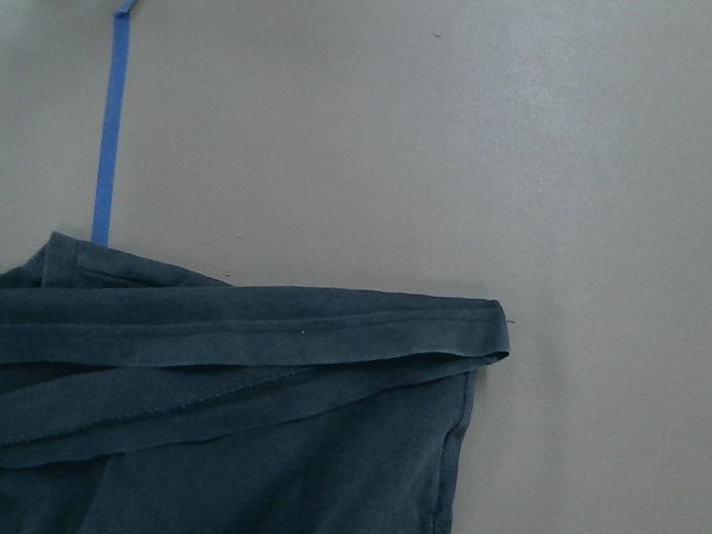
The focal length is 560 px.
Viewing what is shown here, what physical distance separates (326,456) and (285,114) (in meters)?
0.184

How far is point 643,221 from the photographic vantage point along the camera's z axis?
0.286 m

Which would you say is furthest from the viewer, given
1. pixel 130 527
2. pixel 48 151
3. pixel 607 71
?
pixel 48 151

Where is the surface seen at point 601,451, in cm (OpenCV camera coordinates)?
(11.7, 8.8, 26.8)

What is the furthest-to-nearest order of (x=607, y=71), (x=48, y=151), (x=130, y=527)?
1. (x=48, y=151)
2. (x=607, y=71)
3. (x=130, y=527)

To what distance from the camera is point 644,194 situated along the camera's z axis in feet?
0.948

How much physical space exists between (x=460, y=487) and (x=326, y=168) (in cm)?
17.7

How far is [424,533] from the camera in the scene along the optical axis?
0.265 m

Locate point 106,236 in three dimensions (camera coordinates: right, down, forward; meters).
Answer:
(-0.138, -0.017, 0.311)

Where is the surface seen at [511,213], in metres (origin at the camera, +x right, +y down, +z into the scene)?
(0.081, -0.028, 0.294)

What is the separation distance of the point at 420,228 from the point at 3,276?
0.750 ft

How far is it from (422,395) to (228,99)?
0.195 meters

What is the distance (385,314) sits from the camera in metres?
0.278

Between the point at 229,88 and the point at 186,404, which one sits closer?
the point at 186,404

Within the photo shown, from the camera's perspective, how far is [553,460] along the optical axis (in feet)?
0.885

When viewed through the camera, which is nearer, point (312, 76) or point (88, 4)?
point (312, 76)

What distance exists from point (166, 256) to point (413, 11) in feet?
0.638

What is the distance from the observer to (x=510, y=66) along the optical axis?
0.308 m

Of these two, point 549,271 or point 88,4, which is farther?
point 88,4

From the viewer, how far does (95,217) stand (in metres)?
0.313

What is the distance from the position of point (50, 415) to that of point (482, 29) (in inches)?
11.92

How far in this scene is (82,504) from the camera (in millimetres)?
271

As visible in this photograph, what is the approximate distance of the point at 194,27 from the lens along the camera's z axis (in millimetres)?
330
